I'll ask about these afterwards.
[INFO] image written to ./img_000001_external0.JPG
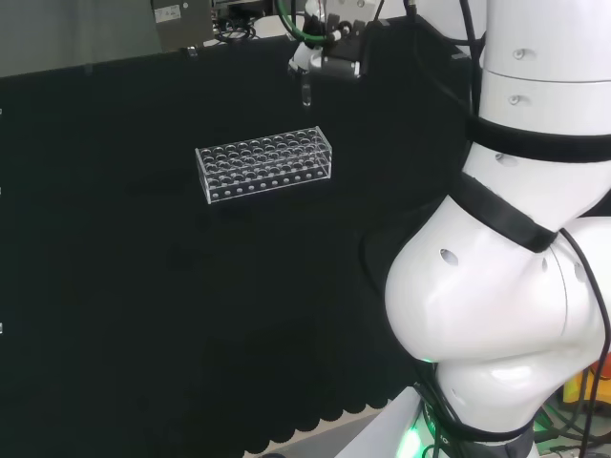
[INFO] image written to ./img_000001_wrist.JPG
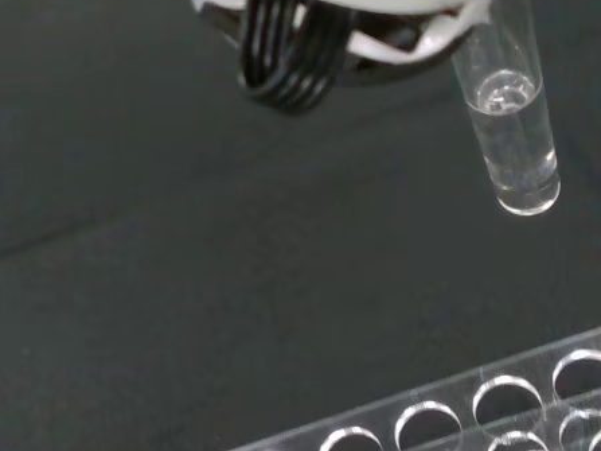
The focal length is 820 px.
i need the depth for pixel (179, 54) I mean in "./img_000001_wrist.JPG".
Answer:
About 21.1 inches.
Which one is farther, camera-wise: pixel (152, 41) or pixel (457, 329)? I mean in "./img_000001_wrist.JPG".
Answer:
The more distant is pixel (152, 41).
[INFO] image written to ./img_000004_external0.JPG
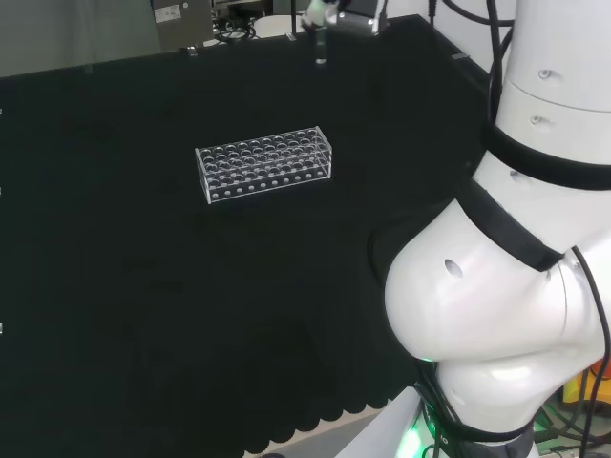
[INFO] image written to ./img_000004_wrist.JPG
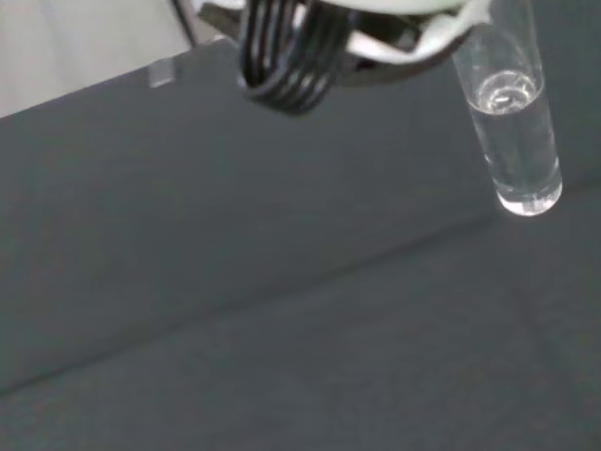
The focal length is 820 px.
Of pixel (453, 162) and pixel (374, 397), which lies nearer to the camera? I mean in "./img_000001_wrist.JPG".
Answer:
It's pixel (374, 397).
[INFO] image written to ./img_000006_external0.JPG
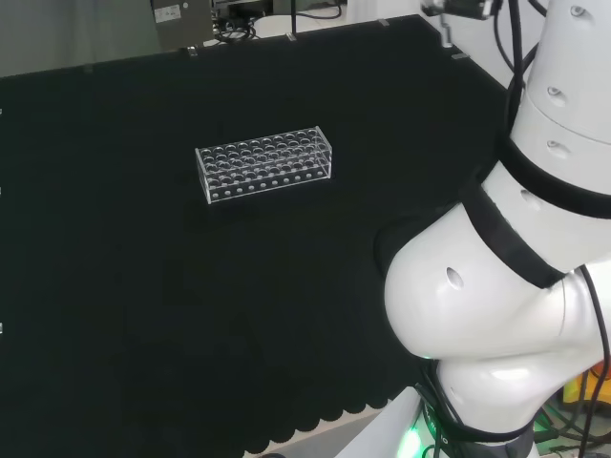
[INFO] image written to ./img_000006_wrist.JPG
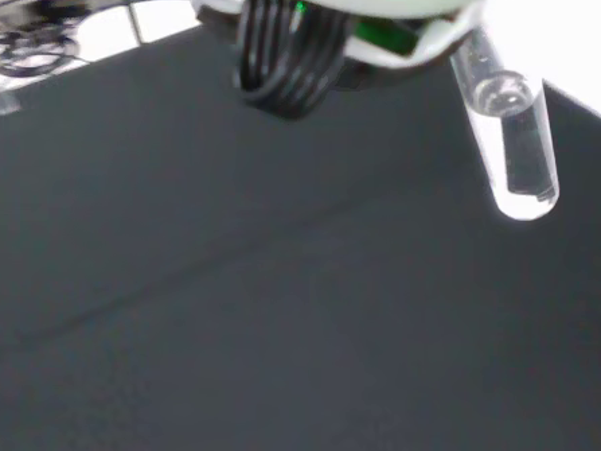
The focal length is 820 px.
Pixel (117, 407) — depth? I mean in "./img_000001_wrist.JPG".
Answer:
About 14.4 inches.
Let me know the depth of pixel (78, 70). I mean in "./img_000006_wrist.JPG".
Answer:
It's 32.0 inches away.
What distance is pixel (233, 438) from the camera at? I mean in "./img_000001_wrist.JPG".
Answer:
Roughly 13.4 inches from the viewpoint.
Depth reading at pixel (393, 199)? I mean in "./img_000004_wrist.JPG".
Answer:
Somewhere near 21.6 inches.
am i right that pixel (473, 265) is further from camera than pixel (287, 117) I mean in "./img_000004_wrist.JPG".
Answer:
no
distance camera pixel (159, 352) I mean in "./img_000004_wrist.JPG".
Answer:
Maybe 19.9 inches.
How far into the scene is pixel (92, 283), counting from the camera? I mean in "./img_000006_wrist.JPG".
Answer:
It's about 23.1 inches away.
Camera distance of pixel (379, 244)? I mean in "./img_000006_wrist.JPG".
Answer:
Close to 23.1 inches.
